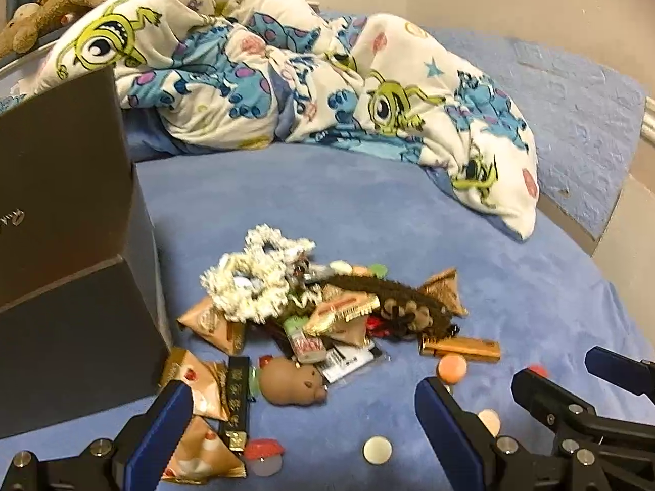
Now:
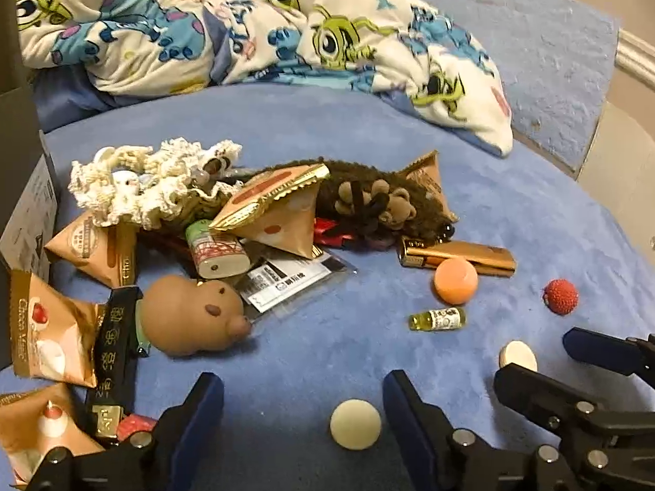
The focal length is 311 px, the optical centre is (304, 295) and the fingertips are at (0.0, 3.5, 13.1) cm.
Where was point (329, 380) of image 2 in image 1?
[366, 425]
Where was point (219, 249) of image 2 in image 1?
[310, 345]
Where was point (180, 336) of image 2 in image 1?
[286, 397]
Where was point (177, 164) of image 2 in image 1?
[281, 280]
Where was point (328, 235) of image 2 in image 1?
[375, 330]
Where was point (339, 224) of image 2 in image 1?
[383, 323]
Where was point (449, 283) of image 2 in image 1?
[447, 370]
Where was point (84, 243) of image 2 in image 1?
[209, 323]
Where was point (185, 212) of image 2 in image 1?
[285, 313]
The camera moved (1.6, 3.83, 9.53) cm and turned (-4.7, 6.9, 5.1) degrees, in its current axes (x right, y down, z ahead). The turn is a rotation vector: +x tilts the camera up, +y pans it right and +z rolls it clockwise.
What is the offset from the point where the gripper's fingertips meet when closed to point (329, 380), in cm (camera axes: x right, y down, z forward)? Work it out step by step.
In image 1: (366, 425)
Lens distortion: too large to triangulate
Depth by eye ≈ 12.4 cm
Right of the camera = (x - centre x) × depth / focal length = (329 - 304) × 12.4 / 311 = 1.0 cm
Down from the camera = (y - centre y) × depth / focal length = (380 - 295) × 12.4 / 311 = 3.4 cm
Offset = (right, down, depth) - fingertips = (1.0, 3.4, 12.4) - (0.0, 3.5, 13.1) = (1.0, -0.1, -0.7) cm
Between the fingers? yes
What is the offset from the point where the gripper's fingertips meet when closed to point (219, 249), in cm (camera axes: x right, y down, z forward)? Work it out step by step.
In image 1: (310, 345)
Lens distortion: small
Corrected for the turn = (310, 345) rotated by (4.7, -6.9, -5.1) degrees = (276, 320)
Disparity in y = 320 - 249 = 71 px
Pixels from centre = 320 - 295 = 25 px
Depth = (focal length × move down - pixels from centre × move ahead) / disparity = (311 × 3.83 - 25 × 9.53) / 71 = (1191.13 - 238.25) / 71 = 952.88 / 71 = 13.4 cm
Right of the camera = (x - centre x) × depth / focal length = (219 - 304) × 13.4 / 311 = -3.7 cm
Down from the camera = (y - centre y) × depth / focal length = (249 - 295) × 13.4 / 311 = -2.0 cm
Offset = (right, down, depth) - fingertips = (-3.7, -2.0, 13.4) - (0.0, 3.5, 13.1) = (-3.7, -5.5, 0.3) cm
Between the fingers? no
